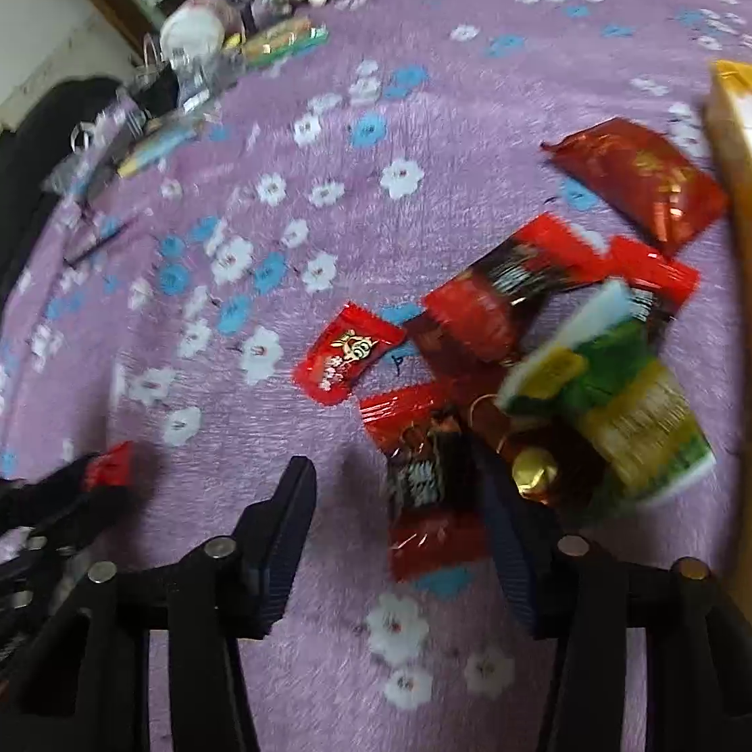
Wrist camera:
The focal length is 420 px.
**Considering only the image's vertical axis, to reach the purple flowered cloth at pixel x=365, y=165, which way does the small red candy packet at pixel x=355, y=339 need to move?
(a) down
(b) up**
b

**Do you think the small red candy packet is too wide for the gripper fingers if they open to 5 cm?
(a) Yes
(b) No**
b

